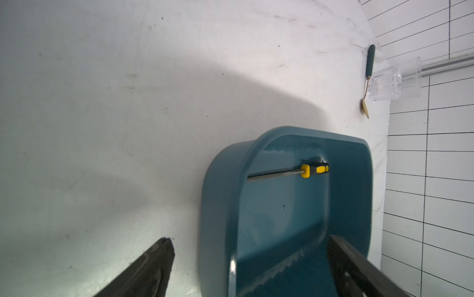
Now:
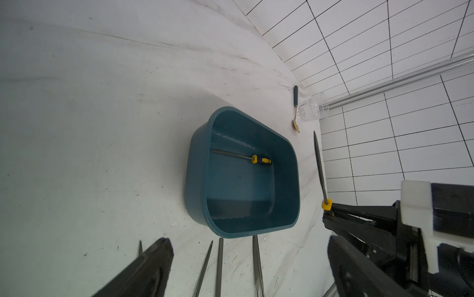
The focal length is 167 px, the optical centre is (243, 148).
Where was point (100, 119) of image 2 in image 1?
[45, 137]
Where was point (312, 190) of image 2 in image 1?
hidden
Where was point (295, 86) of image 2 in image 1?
[372, 46]
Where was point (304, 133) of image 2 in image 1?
[370, 115]
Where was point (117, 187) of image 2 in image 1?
[91, 261]
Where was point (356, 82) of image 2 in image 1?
[472, 40]
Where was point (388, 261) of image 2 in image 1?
out of view
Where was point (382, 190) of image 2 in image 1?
[469, 202]
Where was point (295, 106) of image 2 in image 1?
[367, 78]
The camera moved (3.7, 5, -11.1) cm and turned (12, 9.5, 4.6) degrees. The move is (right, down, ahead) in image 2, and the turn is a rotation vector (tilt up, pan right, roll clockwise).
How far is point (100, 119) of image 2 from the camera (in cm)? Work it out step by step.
Same point in image 1: (45, 137)
Lens distortion: small
Corrected for the turn = (45, 137) rotated by (-12, -9.5, -4.6) degrees = (-43, 196)
Disparity in x = -43 - 100 = -143 px
Pixels from centre = -43 - 243 = -286 px
Depth = (focal length × move right - pixels from centre × move ahead) / disparity = (167 × 3.7 - (-286) × (-11.1)) / (-143) = (617.9 - 3174.6) / (-143) = -2556.7 / (-143) = 17.9 cm
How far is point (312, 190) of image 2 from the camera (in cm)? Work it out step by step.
Same point in image 1: hidden, so can't triangulate
Estimated depth ≈ 61.6 cm
